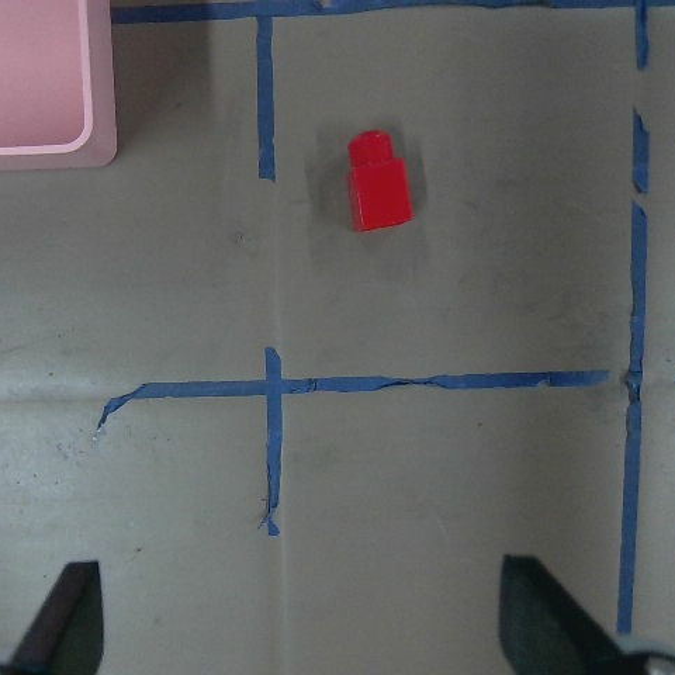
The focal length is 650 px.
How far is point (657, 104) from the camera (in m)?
0.411
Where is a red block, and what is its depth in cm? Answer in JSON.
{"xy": [378, 179], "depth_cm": 38.7}
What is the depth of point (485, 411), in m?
0.433
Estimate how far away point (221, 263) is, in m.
0.424
